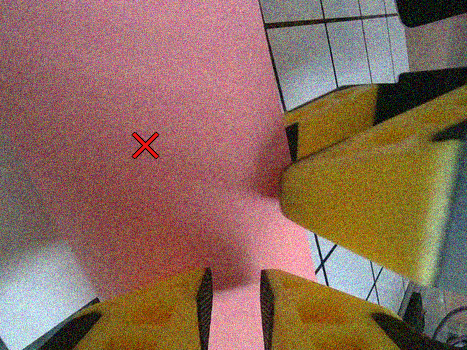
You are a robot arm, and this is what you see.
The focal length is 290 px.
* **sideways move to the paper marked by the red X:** Left by 2.8 centimetres.
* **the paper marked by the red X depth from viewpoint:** 8.8 centimetres.
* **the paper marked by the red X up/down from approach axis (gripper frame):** Up by 4.2 centimetres.
